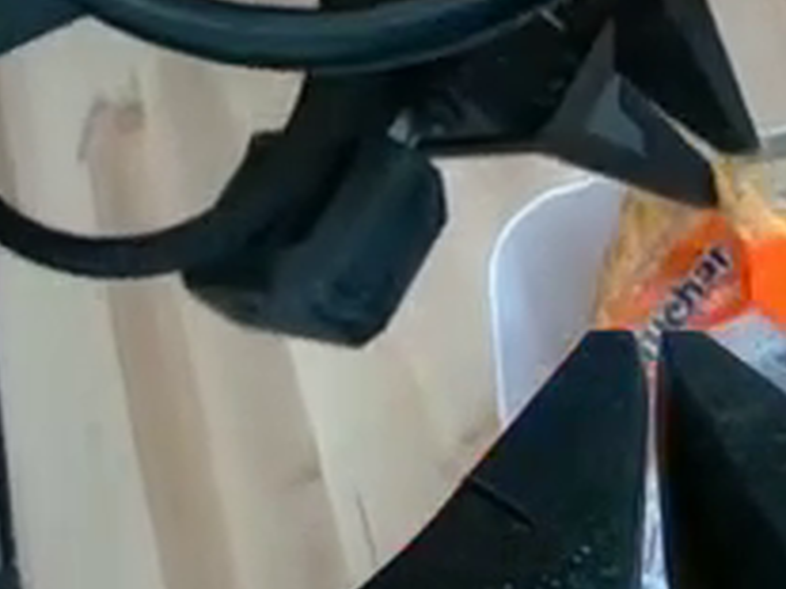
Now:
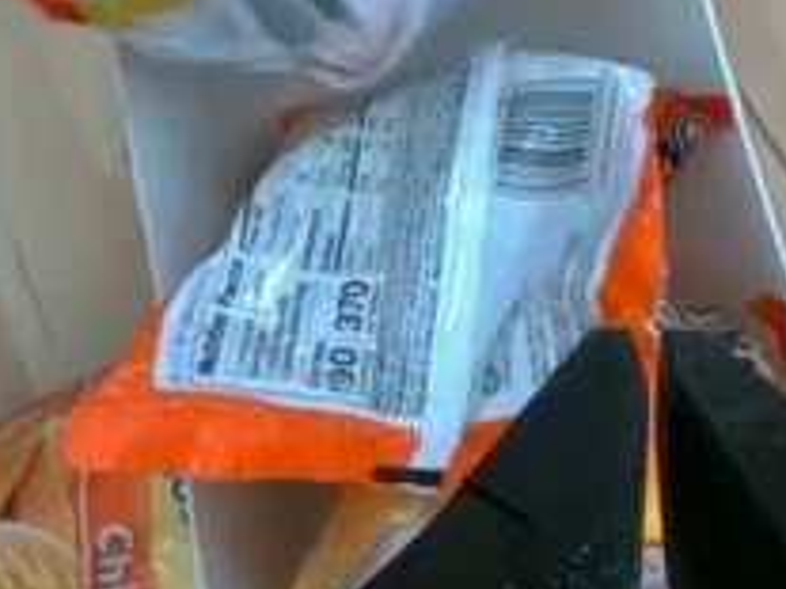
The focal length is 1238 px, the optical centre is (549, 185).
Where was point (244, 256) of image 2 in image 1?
hidden
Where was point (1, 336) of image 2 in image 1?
[342, 581]
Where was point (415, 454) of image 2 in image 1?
out of view
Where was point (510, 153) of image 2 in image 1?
out of view
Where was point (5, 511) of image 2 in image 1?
out of view
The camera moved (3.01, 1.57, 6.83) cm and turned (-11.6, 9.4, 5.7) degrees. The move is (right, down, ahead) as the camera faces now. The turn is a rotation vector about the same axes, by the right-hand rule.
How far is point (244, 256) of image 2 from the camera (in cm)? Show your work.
Match in image 1: hidden, so can't triangulate
Depth by eye ~ 25.6 cm
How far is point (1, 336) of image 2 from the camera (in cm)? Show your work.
Match in image 1: (342, 581)
Lens distortion: small
With the camera's turn undone = (342, 581) rotated by (11.6, -9.4, -5.7) degrees = (168, 356)
Disparity in x = 168 - 1 = 167 px
Pixels from centre = 168 - 549 = -381 px
Depth = (focal length * move right - pixels from centre * move ahead) / disparity = (1238 * 3.01 - (-381) * 6.83) / 167 = (3726.38 - (-2602.23)) / 167 = 6328.61 / 167 = 37.9 cm
